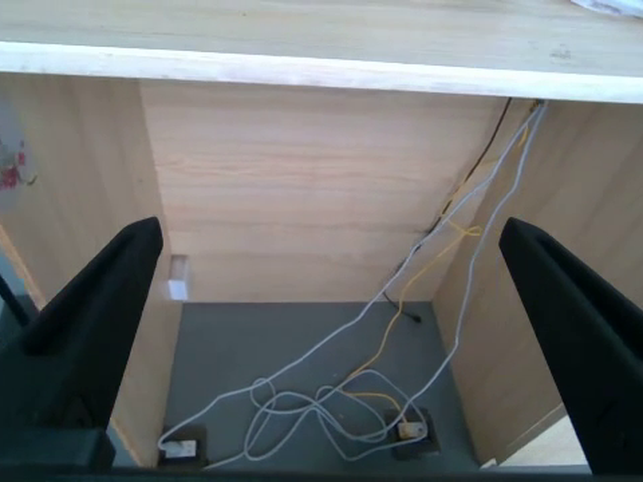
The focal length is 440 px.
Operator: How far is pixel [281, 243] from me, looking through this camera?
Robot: roughly 117.0 cm
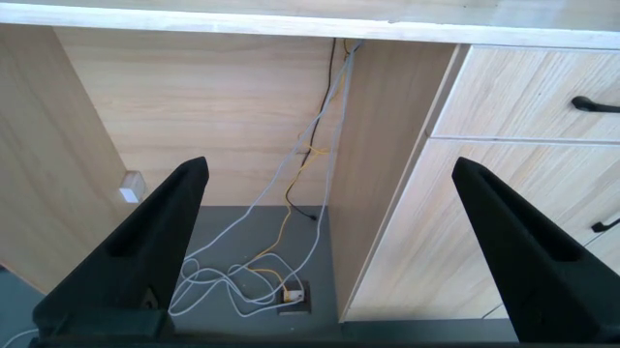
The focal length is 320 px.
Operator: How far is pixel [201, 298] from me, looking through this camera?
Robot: roughly 115.2 cm
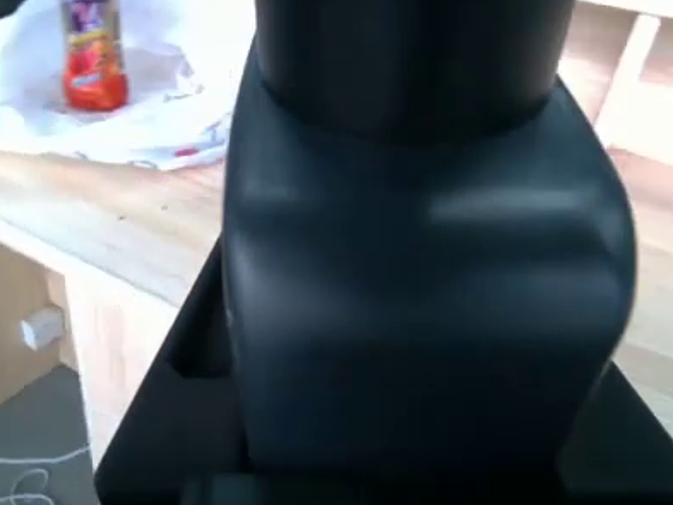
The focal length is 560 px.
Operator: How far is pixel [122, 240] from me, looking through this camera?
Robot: roughly 40.1 cm
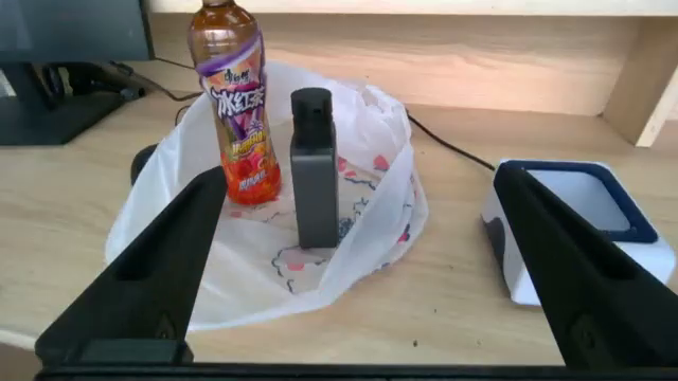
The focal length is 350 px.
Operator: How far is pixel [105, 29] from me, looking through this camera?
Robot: roughly 53.0 cm
